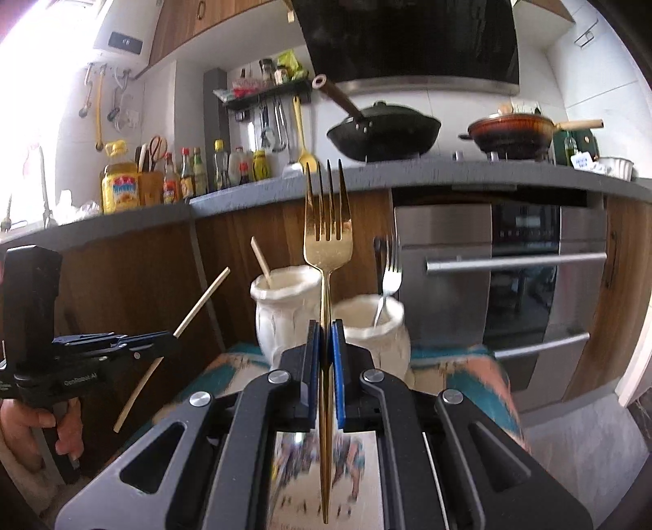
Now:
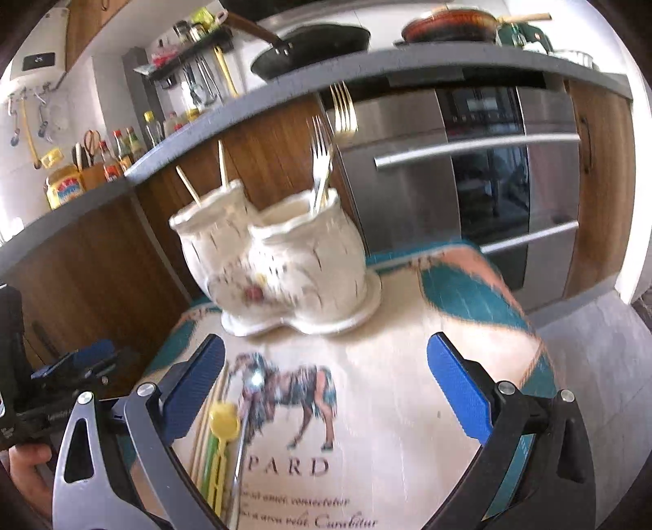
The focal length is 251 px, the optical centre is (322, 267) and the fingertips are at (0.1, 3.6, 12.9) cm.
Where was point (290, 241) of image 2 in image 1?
[363, 344]
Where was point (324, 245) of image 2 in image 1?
[387, 351]
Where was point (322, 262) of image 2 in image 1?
[382, 363]
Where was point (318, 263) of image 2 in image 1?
[379, 363]
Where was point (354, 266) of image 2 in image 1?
[401, 367]
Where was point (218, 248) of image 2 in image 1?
[295, 329]
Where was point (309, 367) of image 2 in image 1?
[344, 437]
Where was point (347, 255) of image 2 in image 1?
[400, 359]
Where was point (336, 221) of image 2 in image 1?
[399, 333]
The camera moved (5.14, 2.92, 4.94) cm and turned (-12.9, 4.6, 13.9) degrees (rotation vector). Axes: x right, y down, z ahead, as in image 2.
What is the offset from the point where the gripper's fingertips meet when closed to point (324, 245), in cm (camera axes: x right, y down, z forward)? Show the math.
Match in image 1: (387, 351)
Lens distortion: too large to triangulate
Estimated depth ≈ 18.3 cm
Right of the camera = (x - centre x) × depth / focal length = (324 - 322) × 18.3 / 251 = 0.1 cm
Down from the camera = (y - centre y) × depth / focal length = (245 - 267) × 18.3 / 251 = -1.6 cm
From the fingertips = (right, down, depth) - fingertips = (0.1, -1.6, 18.3) - (0.1, 3.6, 12.9) = (0.0, -5.2, 5.4) cm
Between the fingers? no
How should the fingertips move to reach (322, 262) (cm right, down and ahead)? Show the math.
Match in image 1: (382, 363)
Lens distortion: too large to triangulate
Estimated depth ≈ 18.4 cm
Right of the camera = (x - centre x) × depth / focal length = (322 - 322) × 18.4 / 251 = 0.0 cm
Down from the camera = (y - centre y) × depth / focal length = (262 - 267) × 18.4 / 251 = -0.4 cm
From the fingertips = (right, down, depth) - fingertips = (0.0, -0.4, 18.4) - (0.1, 3.6, 12.9) = (-0.1, -4.0, 5.5) cm
Between the fingers? no
